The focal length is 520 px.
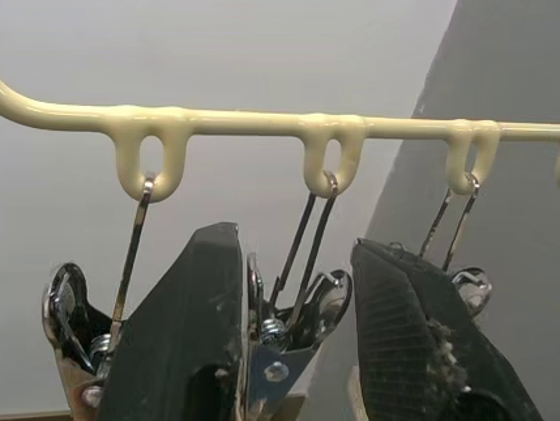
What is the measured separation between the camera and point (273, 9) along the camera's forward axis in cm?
70.3

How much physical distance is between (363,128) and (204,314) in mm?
100

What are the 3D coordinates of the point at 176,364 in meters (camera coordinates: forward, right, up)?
(0.062, -0.013, -0.019)

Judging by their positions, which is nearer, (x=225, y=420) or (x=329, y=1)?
(x=225, y=420)

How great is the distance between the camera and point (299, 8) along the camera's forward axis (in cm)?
72.0

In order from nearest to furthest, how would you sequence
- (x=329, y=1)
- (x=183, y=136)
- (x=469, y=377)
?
(x=469, y=377)
(x=183, y=136)
(x=329, y=1)

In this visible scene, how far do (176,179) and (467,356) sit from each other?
74 mm

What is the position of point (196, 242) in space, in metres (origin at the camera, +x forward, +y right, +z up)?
(0.091, -0.015, -0.006)

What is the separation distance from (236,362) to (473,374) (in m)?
0.030

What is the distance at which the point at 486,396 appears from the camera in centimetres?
6.2

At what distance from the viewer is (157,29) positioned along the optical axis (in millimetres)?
646

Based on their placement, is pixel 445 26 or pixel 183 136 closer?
pixel 183 136

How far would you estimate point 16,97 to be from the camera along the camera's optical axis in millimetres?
116

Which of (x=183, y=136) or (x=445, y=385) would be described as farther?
(x=183, y=136)

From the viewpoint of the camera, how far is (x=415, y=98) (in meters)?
0.879

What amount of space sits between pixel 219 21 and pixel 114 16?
0.136 m

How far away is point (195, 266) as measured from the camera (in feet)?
0.263

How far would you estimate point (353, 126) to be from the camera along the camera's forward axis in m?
0.151

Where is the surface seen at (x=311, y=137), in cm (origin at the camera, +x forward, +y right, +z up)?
(14.5, 0.9, 2.0)

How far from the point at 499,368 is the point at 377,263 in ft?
0.096

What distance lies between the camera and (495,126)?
5.78 inches

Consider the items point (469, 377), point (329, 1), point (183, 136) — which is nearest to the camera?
point (469, 377)
